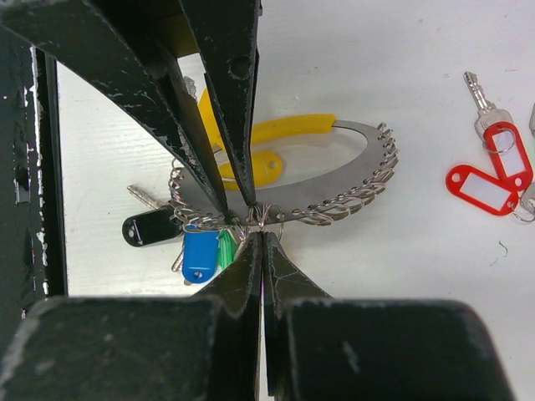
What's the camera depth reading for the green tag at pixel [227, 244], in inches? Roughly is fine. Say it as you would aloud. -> eight inches
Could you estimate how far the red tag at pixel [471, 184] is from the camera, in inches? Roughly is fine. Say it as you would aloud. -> nine inches
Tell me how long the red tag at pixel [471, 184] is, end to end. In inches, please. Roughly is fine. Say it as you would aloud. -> two inches
